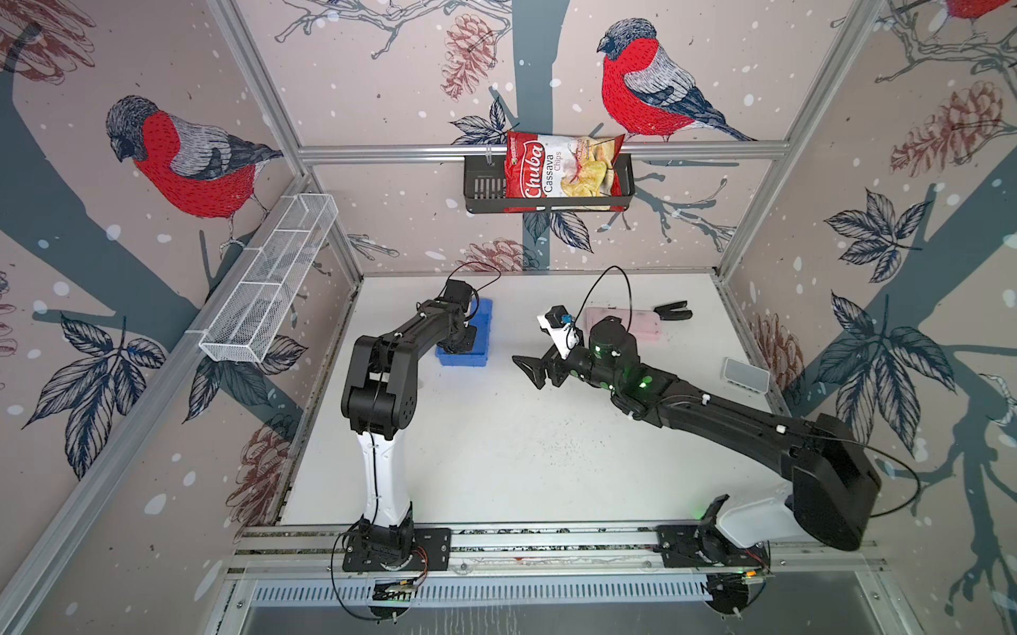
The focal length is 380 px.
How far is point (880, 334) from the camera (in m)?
0.72
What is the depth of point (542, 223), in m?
1.15
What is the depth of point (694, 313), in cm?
111.5
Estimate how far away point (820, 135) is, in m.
0.89
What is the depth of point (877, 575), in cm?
72.5
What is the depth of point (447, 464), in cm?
86.1
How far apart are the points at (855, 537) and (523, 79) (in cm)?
94.3
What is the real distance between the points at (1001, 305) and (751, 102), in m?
0.60
